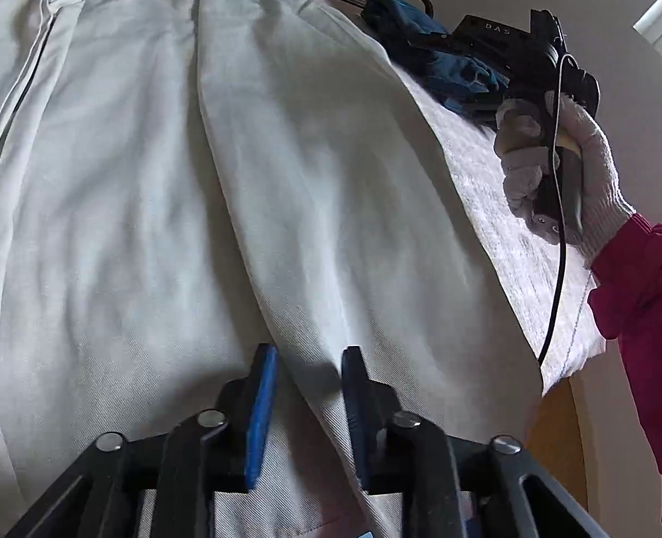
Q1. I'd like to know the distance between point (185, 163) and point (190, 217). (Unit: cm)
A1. It comes to 3.4 cm.

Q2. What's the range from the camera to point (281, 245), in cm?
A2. I'd say 15.1 cm.

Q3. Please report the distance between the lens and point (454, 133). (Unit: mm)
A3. Maybe 358 mm.

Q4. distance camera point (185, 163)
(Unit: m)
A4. About 0.156 m from the camera.

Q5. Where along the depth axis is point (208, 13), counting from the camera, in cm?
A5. The depth is 23.6 cm.

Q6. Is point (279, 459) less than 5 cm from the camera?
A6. no

